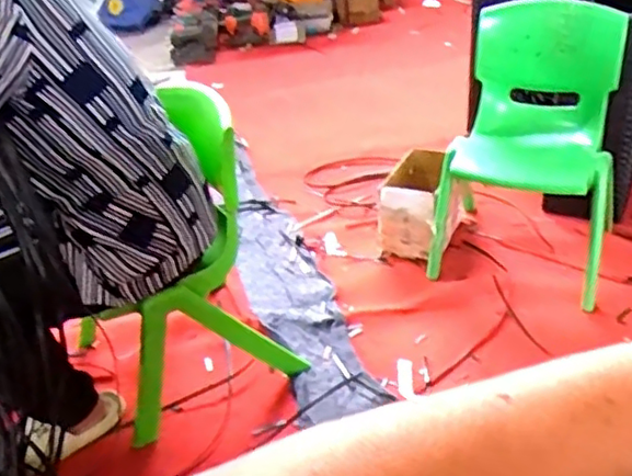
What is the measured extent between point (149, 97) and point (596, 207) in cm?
84.6

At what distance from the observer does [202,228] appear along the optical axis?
43.64 inches

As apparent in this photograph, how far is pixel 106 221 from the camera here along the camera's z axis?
991 millimetres

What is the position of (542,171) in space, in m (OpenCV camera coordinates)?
(0.479, -0.140, 1.476)

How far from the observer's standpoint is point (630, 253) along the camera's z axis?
59.02 inches

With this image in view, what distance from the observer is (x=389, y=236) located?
1536 mm

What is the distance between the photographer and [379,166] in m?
2.014

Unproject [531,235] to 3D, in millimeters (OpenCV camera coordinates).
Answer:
(493, -6, 1600)

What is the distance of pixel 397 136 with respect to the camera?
2330mm

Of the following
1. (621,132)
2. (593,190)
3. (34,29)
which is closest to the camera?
(34,29)

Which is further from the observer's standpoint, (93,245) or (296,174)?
(296,174)

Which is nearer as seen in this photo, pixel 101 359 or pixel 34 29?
pixel 34 29

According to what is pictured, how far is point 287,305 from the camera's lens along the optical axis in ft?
4.783

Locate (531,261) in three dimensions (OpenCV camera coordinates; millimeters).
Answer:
(466, 51, 1513)

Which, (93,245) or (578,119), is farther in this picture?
(578,119)

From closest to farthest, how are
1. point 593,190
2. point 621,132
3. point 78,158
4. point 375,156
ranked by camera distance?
point 78,158, point 593,190, point 621,132, point 375,156

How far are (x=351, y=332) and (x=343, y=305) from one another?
0.324ft

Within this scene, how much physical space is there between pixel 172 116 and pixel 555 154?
0.813 m

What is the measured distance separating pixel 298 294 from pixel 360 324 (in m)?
0.176

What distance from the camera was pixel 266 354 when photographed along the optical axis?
1187 mm

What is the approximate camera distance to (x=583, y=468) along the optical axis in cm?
24.2

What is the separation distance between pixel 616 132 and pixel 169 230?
39.02 inches

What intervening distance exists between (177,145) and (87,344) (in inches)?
22.04
